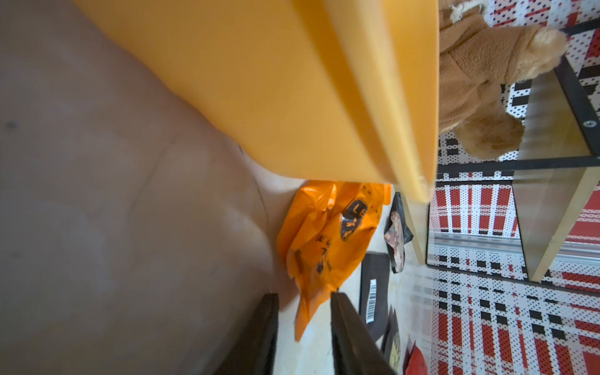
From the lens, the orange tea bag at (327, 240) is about 0.111 metres away.
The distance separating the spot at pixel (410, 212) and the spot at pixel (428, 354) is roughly 0.431 metres.
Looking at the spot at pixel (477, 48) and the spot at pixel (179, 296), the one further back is the spot at pixel (477, 48).
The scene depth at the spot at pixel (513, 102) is 0.363 metres.
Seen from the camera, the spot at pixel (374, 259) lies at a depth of 0.208 metres.
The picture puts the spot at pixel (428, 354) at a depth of 0.520 metres.
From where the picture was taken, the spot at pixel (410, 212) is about 0.323 metres away.
